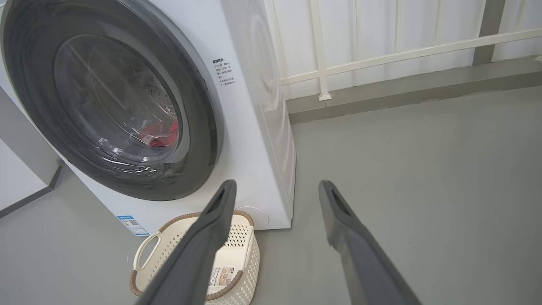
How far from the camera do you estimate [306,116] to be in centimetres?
122.5

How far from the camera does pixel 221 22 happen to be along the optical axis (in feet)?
1.064

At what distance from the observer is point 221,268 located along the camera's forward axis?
594 millimetres

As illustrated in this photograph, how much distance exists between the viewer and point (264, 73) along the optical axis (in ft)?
1.730

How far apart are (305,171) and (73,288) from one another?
939 mm

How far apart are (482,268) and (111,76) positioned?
0.918m

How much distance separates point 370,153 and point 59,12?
0.948 metres

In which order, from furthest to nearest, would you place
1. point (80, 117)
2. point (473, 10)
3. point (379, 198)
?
point (473, 10) > point (379, 198) > point (80, 117)

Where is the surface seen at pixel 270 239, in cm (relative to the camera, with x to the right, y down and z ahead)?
(-0.2, 21.0, 63.3)

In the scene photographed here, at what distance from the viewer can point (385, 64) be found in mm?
1235

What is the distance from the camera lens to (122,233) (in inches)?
33.34

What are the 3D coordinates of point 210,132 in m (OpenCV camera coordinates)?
(-0.119, -0.074, 0.403)

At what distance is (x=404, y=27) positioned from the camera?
3.556 ft

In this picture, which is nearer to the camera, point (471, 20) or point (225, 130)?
point (225, 130)

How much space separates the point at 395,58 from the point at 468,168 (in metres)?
0.783

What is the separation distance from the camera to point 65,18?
12.76 inches

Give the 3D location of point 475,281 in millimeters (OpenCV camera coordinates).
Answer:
(424, 229, 407)

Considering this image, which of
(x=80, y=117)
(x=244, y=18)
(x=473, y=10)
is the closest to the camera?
(x=244, y=18)

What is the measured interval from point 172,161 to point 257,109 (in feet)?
0.784

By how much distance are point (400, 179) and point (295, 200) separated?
14.17 inches

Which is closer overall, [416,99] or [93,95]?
[93,95]

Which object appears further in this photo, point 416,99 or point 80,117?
point 416,99

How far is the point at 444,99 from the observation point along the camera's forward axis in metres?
1.040
